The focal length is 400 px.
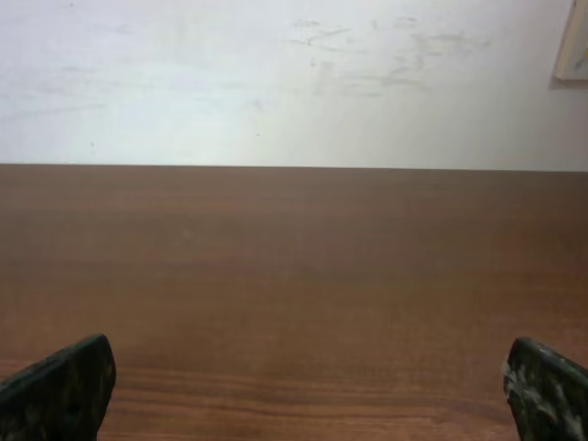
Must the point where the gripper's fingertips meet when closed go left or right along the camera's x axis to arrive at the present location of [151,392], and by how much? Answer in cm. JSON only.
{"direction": "left", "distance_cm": 10.4}

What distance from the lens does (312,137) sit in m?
0.606

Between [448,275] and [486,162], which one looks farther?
[486,162]

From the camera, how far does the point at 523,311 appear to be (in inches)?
13.58

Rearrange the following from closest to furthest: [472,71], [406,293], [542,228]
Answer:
1. [406,293]
2. [542,228]
3. [472,71]

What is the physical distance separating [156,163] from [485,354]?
537 mm

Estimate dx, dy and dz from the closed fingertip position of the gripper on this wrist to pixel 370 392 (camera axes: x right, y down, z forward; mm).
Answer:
(51, 88, 185)

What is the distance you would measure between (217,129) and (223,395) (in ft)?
1.384

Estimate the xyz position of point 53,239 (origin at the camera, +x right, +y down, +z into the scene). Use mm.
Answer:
(-273, 22, 459)

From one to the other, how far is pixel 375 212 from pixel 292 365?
0.841 feet

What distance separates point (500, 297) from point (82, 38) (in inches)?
24.02

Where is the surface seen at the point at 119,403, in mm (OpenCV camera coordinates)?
(-120, 126, 277)

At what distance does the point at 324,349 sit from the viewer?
313 mm

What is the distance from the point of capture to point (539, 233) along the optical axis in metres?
0.454

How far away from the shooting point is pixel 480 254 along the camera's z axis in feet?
1.383

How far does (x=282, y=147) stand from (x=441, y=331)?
38.0cm

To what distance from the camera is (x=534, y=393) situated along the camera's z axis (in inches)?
3.19

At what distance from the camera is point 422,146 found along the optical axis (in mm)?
601

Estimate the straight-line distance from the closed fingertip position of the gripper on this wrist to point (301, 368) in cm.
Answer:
21.8

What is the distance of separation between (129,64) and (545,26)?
0.569m

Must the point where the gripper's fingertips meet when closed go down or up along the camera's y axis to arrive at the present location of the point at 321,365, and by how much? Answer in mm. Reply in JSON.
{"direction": "down", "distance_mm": 75}

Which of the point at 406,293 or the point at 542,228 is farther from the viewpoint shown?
the point at 542,228

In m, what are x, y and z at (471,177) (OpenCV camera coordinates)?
(0.268, -0.066, 0.591)

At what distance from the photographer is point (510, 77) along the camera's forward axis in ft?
1.783

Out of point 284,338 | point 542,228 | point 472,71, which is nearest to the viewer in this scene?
point 284,338

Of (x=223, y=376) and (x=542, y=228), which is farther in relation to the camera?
(x=542, y=228)

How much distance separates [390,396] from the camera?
27.6 cm
